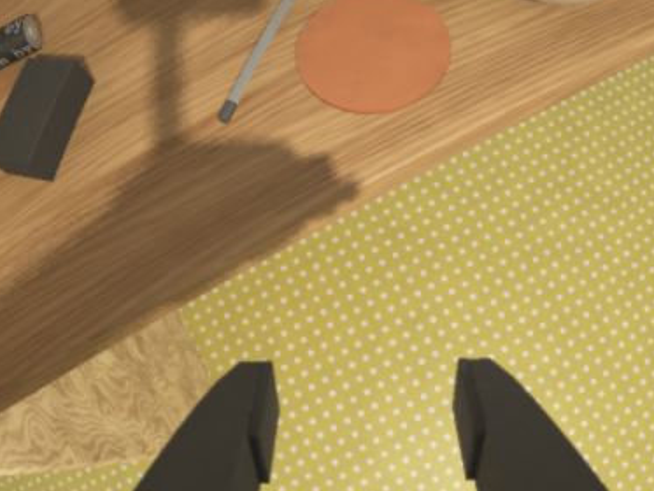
the battery at (x=4, y=46) further than 200mm from cam
1: No
2: Yes
=> 2
Could you check if the pencil at (x=260, y=49) is closer to the camera than 800mm?
1: No
2: Yes
=> 2
depth from camera for the point at (x=332, y=358)
1: 1844mm
2: 741mm
3: 1169mm
4: 470mm
=> 3
Need to know how much deeper the point at (x=462, y=230) is than the coaster at (x=374, y=51).
1: 870mm
2: 1373mm
3: 2167mm
4: 3421mm
=> 1
Say the depth of the box at (x=39, y=118).
1: 332mm
2: 189mm
=> 1
Distance from the coaster at (x=374, y=51) to the box at (x=39, y=118)?
1: 229mm
2: 130mm
=> 1
Let me know the depth of the point at (x=518, y=49).
1: 43mm
2: 84mm
3: 325mm
4: 165mm
=> 3
need distance the point at (x=446, y=360) to the battery at (x=4, y=46)
1: 650mm
2: 422mm
3: 1000mm
=> 3
